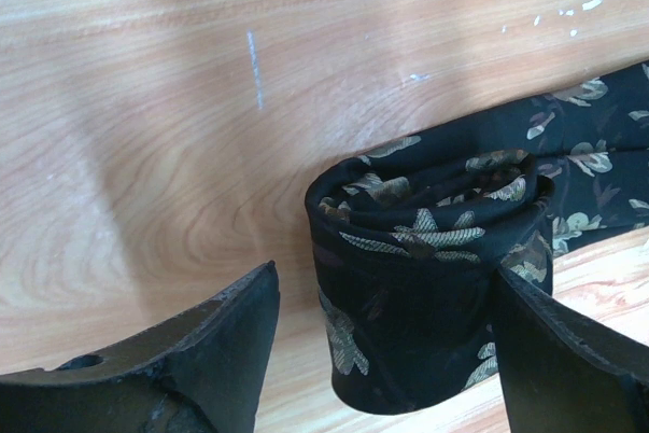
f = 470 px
Input: How far is the loose roll @ column 419, row 270 from the end of the gripper fingers, in inches? No need to be exact. Answer in a sentence.
Output: The loose roll @ column 419, row 270 sits 1 in from the gripper's fingertips.
